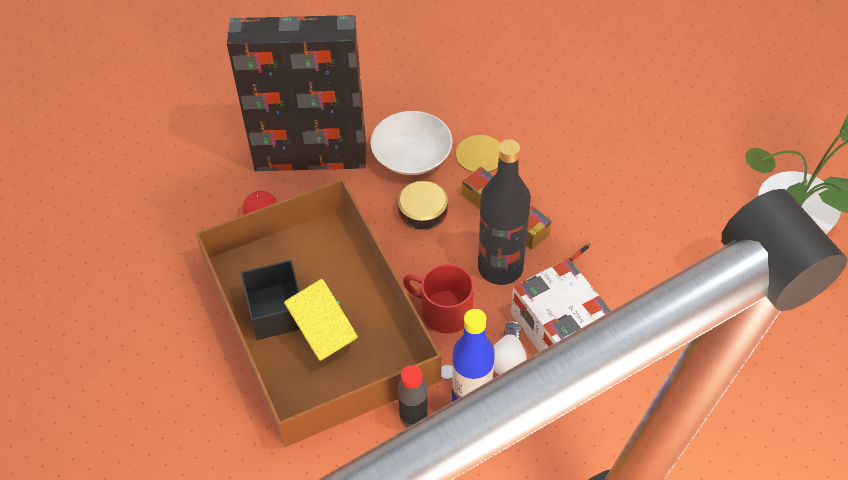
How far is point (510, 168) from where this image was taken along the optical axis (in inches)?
62.39

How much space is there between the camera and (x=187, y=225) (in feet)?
6.139

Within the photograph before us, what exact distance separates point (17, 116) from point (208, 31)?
397 millimetres

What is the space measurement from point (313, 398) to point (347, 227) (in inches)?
12.89

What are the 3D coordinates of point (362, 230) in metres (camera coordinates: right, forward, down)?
(-0.102, 1.816, -0.016)

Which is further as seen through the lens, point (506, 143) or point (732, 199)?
point (732, 199)

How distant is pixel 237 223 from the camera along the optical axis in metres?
1.791

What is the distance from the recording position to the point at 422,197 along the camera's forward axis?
1855mm

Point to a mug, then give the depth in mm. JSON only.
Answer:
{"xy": [444, 292], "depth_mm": 1779}

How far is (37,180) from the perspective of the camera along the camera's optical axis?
1.935 m

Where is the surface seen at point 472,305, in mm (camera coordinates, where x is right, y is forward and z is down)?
(77, 1725, 104)

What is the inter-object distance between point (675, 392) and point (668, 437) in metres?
0.070

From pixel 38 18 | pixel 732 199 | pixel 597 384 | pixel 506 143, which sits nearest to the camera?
pixel 597 384

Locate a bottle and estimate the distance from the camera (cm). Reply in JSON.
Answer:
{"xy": [412, 396], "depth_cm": 156.2}

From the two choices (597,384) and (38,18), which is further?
(38,18)

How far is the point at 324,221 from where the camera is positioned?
1.868m

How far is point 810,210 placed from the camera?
5.661 ft

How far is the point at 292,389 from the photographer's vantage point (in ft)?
5.510

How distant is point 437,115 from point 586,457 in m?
0.714
